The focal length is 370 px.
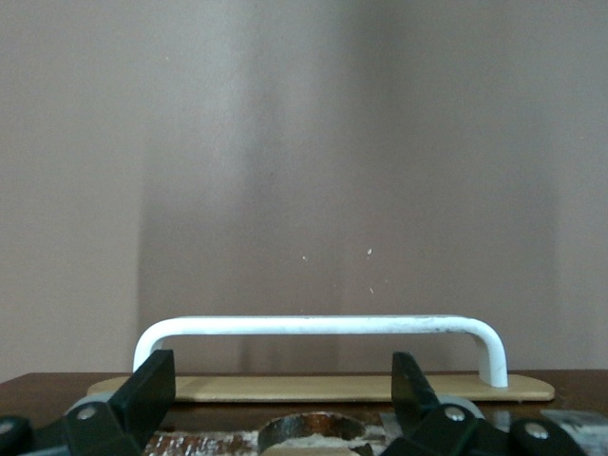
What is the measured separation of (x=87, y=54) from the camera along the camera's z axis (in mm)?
320

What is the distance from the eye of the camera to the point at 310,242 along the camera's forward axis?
1.025ft

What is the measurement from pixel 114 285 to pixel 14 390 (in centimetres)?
12.2

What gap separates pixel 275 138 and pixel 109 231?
164 mm

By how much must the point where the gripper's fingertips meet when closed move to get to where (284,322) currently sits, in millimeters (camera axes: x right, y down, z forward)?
(-1, -18, 17)

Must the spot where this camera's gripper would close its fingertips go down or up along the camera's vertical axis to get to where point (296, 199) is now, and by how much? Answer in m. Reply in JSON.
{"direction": "up", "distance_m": 0.090}

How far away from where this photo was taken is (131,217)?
31.5 centimetres

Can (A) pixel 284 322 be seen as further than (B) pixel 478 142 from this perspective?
No

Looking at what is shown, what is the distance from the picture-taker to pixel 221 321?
0.180 meters

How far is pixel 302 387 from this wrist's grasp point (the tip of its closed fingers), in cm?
1.2

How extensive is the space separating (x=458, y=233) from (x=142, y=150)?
0.279 m

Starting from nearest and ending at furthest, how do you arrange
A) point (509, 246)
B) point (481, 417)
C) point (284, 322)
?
point (481, 417)
point (284, 322)
point (509, 246)

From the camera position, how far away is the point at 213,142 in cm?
31.6

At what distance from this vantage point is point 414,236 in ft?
1.022

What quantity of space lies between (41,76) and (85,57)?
4.2 centimetres

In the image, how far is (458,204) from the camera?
31.2cm

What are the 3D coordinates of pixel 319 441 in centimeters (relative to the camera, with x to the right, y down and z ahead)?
(0.5, 7.8, 13.6)

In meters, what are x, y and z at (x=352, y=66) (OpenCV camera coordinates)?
(0.040, -0.144, 0.317)

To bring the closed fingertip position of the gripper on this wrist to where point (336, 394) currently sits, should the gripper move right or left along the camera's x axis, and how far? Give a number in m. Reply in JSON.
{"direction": "right", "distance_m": 0.023}

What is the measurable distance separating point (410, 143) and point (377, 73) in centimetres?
6.7

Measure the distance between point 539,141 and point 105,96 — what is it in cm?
37.7

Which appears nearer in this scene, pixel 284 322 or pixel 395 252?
pixel 284 322

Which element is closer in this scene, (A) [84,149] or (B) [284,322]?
(B) [284,322]

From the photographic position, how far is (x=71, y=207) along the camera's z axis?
31.6 cm

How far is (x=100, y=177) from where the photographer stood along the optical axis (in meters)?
0.316

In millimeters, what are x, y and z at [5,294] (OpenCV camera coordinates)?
(-259, 54, 314)

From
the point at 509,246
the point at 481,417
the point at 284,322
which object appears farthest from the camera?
the point at 509,246
